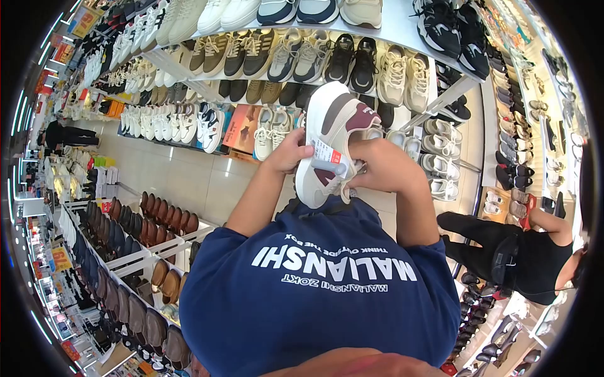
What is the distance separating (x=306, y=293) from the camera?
19.7cm

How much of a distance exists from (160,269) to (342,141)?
3.346 ft

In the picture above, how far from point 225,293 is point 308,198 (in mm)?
253

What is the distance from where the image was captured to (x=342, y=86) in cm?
28.1

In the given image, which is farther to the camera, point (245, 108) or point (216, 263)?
point (245, 108)

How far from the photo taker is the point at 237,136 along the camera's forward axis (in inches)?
45.17

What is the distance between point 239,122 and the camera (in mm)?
1145

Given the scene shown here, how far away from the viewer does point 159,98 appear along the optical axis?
3.740ft

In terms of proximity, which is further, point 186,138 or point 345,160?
point 186,138

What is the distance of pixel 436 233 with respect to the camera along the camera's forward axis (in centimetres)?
31.3

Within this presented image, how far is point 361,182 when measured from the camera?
0.308 meters

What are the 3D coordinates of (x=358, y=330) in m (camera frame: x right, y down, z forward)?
(0.063, 0.154, 0.156)

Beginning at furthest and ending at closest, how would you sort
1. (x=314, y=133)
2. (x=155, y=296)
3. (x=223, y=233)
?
(x=155, y=296) → (x=223, y=233) → (x=314, y=133)

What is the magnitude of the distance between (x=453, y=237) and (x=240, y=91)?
7.542ft

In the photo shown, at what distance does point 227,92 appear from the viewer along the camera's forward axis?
1051 millimetres

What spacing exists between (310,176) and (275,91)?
849 millimetres

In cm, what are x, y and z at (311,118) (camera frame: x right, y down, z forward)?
(1.9, -10.9, 29.9)

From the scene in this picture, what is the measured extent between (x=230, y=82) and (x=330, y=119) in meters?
1.039

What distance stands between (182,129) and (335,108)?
1.164 metres

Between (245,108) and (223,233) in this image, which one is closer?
(223,233)

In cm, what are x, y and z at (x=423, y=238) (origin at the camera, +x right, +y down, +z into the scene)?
(24.1, 10.1, 31.0)

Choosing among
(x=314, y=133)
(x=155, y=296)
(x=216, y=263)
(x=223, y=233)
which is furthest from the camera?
(x=155, y=296)

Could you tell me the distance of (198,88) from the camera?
941 mm
